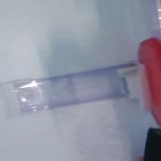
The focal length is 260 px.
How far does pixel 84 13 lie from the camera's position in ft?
0.866

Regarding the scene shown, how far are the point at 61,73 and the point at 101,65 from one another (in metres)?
0.043

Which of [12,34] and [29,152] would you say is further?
[29,152]

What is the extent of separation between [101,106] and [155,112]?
6.5 centimetres

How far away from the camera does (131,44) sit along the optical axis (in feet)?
0.896

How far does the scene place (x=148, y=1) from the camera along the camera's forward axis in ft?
0.865

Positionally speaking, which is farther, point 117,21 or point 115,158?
point 115,158

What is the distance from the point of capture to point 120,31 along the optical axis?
10.60 inches

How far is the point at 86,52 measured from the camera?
10.75 inches

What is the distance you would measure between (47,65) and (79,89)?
1.71 inches

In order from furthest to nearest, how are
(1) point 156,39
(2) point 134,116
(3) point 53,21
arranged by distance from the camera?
1. (2) point 134,116
2. (3) point 53,21
3. (1) point 156,39

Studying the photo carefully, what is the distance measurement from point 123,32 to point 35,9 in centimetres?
9.2

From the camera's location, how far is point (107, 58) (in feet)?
0.903

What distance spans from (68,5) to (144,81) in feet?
0.344

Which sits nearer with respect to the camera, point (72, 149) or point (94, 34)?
point (94, 34)

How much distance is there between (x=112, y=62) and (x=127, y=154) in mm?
108

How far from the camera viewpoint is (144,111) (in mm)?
291

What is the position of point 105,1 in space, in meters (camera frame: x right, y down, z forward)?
(0.025, -0.079, 0.262)

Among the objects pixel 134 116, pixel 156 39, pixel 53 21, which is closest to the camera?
pixel 156 39

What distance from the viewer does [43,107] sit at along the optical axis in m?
0.285

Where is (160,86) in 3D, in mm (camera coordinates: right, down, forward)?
(64, 5, 212)

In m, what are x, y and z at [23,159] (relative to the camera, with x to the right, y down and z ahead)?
(-0.065, 0.090, 0.298)

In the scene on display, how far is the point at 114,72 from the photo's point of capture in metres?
0.278
